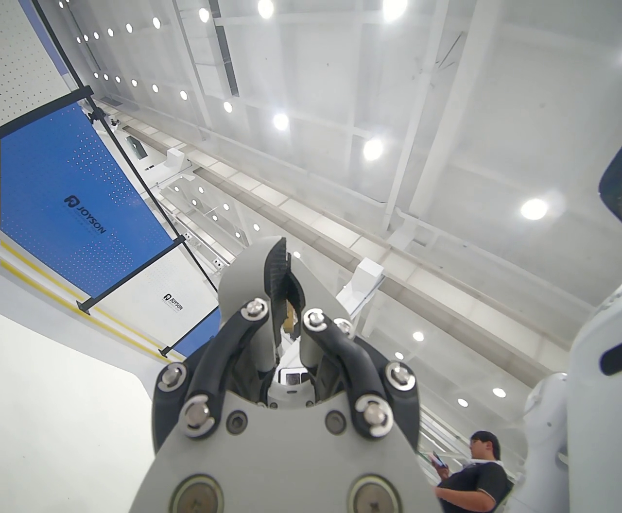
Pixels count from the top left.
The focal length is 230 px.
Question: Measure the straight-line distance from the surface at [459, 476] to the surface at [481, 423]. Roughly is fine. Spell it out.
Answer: six hundred centimetres

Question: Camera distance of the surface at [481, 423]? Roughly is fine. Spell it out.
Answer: five hundred sixteen centimetres

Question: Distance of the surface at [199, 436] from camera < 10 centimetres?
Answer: yes

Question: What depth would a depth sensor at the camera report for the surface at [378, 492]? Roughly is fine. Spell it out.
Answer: five centimetres

